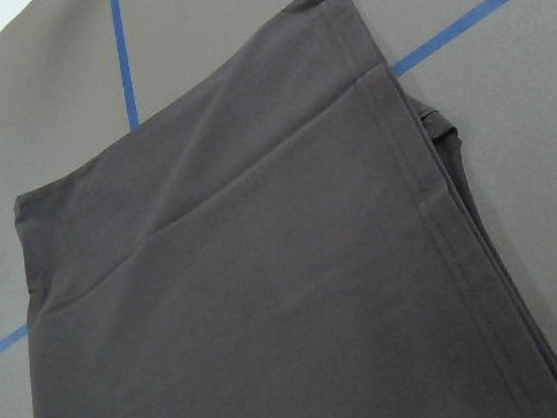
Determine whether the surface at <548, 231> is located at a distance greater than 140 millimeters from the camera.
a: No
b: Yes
b: Yes
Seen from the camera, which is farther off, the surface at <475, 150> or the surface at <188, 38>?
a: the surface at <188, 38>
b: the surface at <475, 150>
a: the surface at <188, 38>
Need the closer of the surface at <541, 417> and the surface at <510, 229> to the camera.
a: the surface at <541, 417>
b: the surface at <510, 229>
a: the surface at <541, 417>
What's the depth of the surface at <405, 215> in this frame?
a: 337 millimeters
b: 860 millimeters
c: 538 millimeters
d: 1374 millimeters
a: 337 millimeters
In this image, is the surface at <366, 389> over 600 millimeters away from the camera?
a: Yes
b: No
b: No
